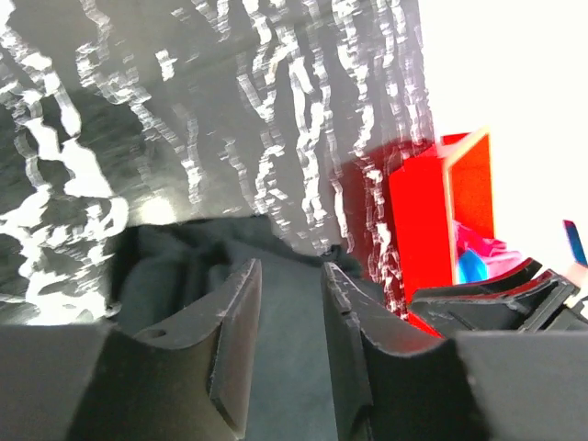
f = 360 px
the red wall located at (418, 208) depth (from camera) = 45cm.
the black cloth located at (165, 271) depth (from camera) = 22cm.
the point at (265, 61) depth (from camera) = 28cm.
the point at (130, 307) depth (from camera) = 20cm.
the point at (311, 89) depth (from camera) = 33cm.
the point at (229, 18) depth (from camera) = 25cm.
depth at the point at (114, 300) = 19cm.
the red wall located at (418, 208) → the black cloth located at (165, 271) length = 33cm.
